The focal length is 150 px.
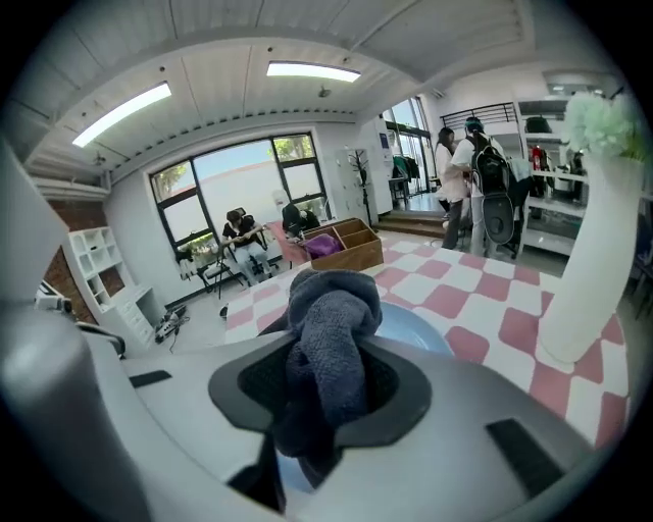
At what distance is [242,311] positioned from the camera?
1.229 ft

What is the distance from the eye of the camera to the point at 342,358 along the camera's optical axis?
0.07 meters

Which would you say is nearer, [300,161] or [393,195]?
[300,161]

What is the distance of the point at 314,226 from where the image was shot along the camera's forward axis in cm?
172.0

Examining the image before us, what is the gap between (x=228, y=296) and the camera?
2315mm

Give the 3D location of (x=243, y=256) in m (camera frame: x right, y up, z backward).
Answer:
(-1.188, 0.019, -2.116)

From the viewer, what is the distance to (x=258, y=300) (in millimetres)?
408

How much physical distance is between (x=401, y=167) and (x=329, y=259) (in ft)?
15.87

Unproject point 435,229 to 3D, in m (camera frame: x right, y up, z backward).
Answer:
(1.843, 0.464, -2.240)

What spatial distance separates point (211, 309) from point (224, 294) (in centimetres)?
39.5

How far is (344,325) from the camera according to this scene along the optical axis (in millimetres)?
75

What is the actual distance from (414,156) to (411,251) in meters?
6.03

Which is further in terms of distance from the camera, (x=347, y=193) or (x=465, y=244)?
(x=347, y=193)

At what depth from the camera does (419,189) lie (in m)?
4.71

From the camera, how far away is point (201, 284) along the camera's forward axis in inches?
105.23

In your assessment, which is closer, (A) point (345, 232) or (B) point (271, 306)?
(B) point (271, 306)

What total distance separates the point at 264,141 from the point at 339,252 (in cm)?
360.3

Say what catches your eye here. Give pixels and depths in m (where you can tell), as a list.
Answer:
- plate [420, 328]
- cloth [329, 310]: 0.081 m
